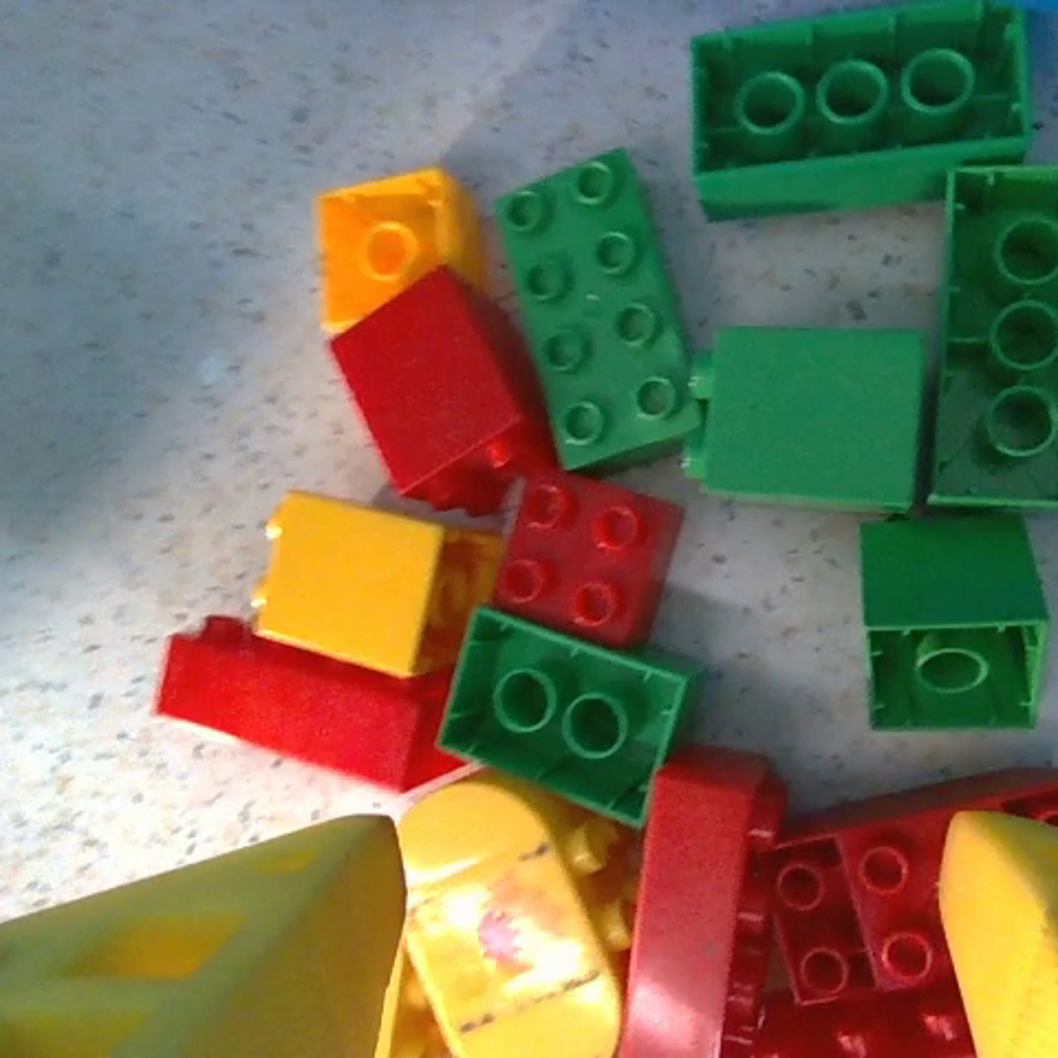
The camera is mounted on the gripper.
(1) For the green lego near (827, 111), the stationary target, which direction must the red lego near (437, 369) be moved horizontally in the image?
Solution: right
(2) The small green plastic brick near (1039, 232) is where the red lego near (437, 369) has to end up. Which way does it move, left or right?
Solution: right
(3) Does the red lego near (437, 369) measure narrower than 0.63 inches? Yes or no?
Solution: no
(4) Measured from the red lego near (437, 369), is the green lego near (827, 111) up or down in the camera frame?
Solution: up
